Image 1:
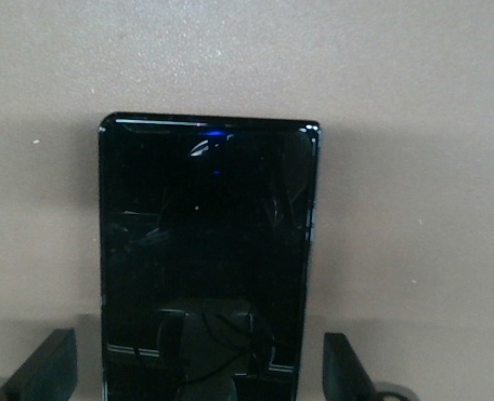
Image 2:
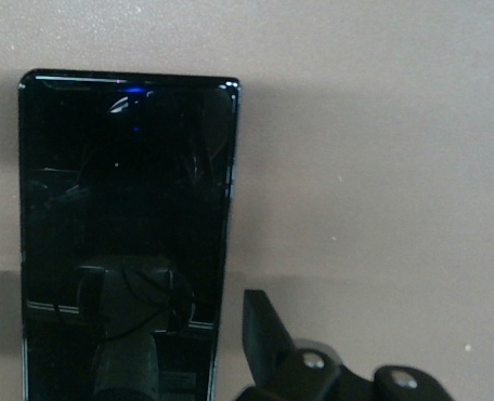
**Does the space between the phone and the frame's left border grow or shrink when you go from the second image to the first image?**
grow

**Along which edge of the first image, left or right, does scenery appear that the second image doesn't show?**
left

